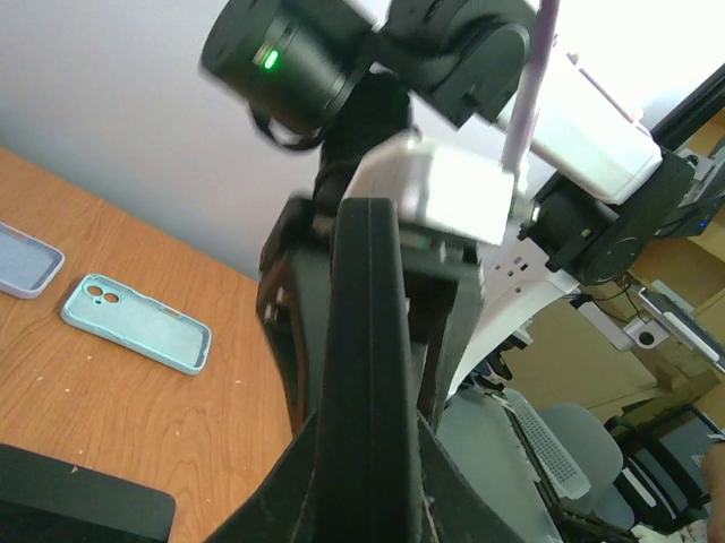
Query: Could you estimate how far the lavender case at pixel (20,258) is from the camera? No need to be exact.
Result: ~443 millimetres
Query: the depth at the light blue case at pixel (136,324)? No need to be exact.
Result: ~482 millimetres
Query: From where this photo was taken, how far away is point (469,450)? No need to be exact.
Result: ~778 millimetres
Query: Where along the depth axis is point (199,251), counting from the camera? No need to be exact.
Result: ~717 millimetres
